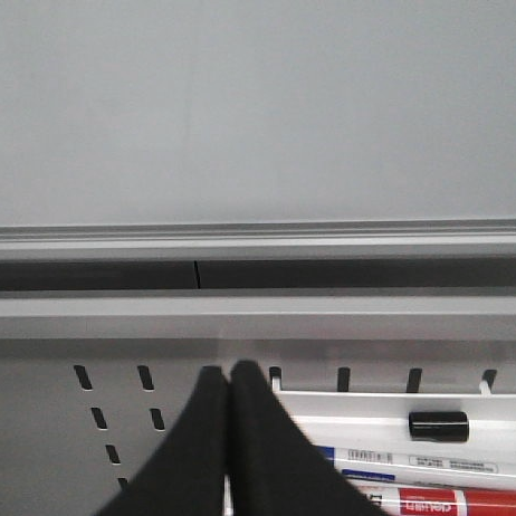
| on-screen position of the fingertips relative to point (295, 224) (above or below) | Below. |
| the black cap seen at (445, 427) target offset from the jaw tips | Right 4.8 in, then down 5.0 in, then forward 6.1 in. |
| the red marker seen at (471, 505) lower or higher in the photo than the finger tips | Lower. |
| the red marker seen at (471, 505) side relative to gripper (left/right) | Right. |
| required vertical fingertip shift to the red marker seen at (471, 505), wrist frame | Down 5.5 in. |
